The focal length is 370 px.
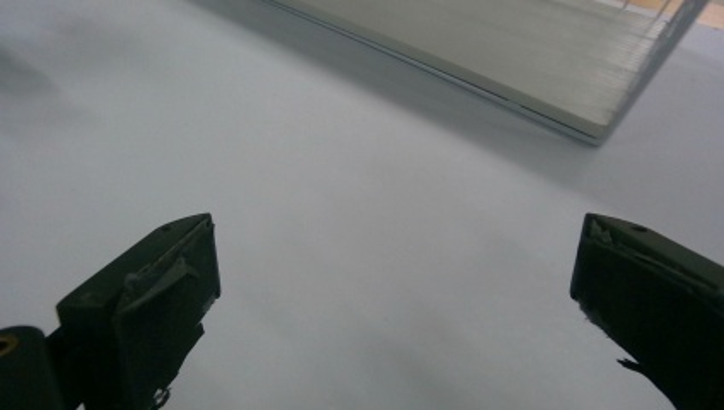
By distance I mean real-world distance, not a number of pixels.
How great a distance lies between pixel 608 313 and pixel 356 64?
0.254 metres

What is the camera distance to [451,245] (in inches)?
7.56

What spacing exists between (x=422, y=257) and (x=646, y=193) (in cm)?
13.6

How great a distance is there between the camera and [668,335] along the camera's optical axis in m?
0.067

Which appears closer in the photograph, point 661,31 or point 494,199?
point 494,199

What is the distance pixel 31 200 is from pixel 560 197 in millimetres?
305

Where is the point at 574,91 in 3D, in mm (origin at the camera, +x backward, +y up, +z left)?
(-240, 75, -140)

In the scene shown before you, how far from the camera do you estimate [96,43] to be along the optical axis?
1.018 feet

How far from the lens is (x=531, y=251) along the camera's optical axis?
18.8 centimetres

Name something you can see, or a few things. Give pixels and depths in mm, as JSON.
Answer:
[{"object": "basket", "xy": [514, 58], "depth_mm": 262}]

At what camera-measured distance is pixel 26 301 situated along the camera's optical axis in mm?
178

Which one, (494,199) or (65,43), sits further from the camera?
(65,43)

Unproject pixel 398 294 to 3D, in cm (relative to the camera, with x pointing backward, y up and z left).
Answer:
(-17.7, -4.2, -1.8)

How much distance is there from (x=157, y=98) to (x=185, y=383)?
0.204m

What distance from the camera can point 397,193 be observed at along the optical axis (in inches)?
8.37

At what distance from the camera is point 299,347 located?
16.3 cm

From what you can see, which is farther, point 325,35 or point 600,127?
point 325,35

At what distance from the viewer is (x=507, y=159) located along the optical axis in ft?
0.741
